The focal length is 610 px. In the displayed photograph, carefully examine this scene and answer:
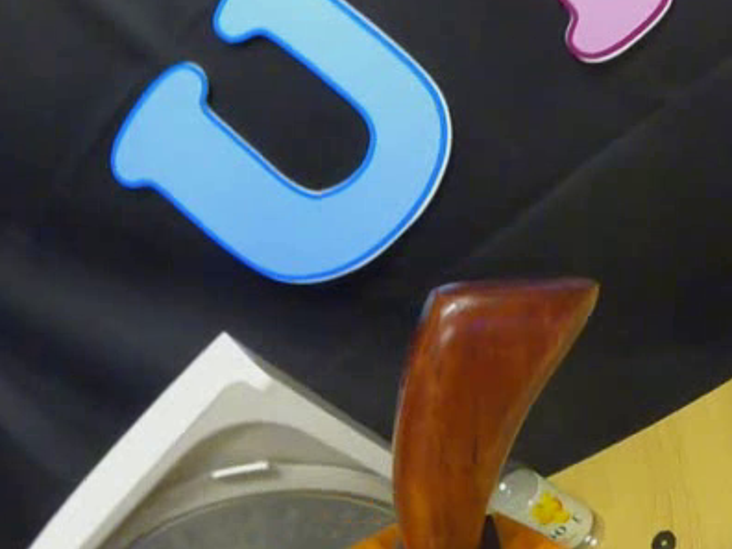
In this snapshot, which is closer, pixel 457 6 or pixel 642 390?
pixel 457 6

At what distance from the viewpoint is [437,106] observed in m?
0.508

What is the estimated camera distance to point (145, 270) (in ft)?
2.176

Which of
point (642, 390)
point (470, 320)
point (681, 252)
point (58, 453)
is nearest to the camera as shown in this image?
point (470, 320)

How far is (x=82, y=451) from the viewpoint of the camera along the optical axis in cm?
74.5

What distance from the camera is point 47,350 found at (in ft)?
2.325

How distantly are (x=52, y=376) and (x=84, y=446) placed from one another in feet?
0.402

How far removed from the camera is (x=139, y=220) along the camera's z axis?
0.641 m

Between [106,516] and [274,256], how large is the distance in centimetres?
44.0

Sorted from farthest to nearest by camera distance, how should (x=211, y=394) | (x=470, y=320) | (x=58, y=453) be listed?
(x=58, y=453) > (x=211, y=394) > (x=470, y=320)

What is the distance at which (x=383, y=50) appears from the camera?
0.497 m

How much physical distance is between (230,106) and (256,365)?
0.431 meters

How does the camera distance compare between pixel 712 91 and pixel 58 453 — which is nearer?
pixel 712 91

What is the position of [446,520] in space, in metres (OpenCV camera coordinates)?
(0.014, 0.055, 0.106)

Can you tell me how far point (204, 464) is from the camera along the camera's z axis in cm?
21.2

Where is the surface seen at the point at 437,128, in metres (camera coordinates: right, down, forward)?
(0.063, -0.150, 0.518)

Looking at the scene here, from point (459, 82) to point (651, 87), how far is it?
0.173 metres

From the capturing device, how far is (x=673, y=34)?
0.426 metres

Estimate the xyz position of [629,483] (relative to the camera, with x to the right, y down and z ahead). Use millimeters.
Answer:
(253, 238, 510)

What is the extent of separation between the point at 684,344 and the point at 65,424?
79.8cm

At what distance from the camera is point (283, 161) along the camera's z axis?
575 mm

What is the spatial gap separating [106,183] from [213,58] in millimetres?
208

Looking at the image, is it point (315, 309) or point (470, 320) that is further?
point (315, 309)
